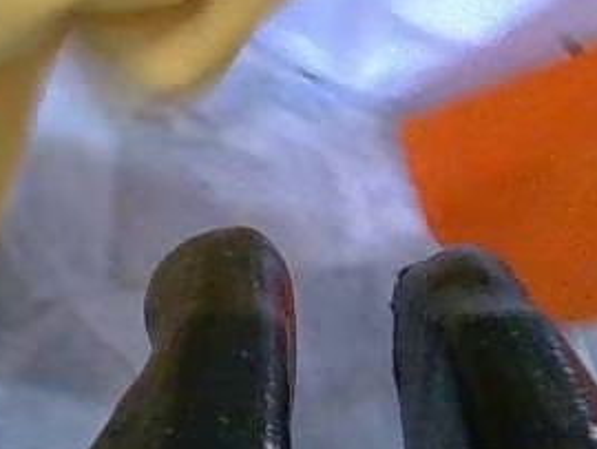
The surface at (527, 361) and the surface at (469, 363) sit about 0.5 centimeters from each other.
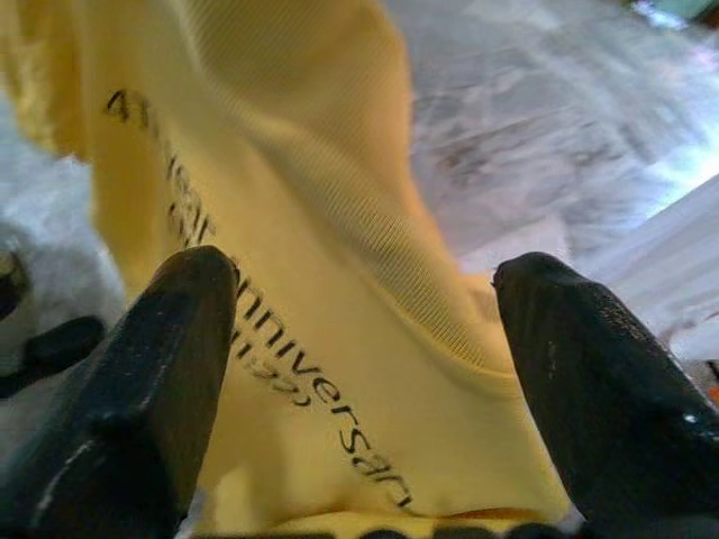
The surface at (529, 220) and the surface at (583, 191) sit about 25.2 centimeters from each other.
